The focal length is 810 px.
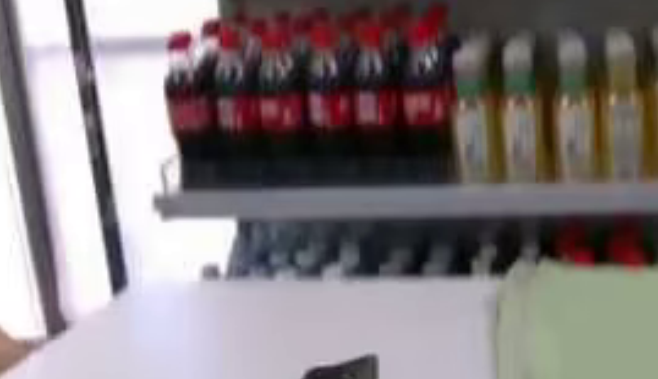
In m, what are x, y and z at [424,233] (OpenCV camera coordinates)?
(0.173, 0.078, 1.436)

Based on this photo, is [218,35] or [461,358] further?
[218,35]

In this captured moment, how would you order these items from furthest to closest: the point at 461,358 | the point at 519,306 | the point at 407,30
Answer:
1. the point at 407,30
2. the point at 519,306
3. the point at 461,358

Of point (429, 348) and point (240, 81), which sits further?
point (240, 81)

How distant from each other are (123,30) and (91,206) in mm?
456

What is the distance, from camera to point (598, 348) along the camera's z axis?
0.497 metres

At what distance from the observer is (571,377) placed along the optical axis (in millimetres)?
466

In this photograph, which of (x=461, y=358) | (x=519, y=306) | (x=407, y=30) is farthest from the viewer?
(x=407, y=30)

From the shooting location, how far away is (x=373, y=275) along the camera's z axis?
131.3cm

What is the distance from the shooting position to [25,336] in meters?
2.319

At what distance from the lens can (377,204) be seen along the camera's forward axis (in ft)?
3.904

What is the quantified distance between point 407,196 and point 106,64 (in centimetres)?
108.1

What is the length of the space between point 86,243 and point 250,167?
3.406 ft

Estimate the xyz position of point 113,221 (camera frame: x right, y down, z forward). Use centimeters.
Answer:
(-29.6, 4.5, 123.4)

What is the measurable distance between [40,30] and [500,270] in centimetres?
134.1

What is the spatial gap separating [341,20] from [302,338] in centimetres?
82.9

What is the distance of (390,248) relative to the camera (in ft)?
4.544

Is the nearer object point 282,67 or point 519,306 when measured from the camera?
point 519,306

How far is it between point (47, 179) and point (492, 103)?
1.369 meters

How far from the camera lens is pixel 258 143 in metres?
1.255

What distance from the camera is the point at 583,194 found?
1.099m

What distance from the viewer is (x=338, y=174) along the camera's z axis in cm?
123.0

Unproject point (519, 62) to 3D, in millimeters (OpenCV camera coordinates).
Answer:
(270, -180, 1115)
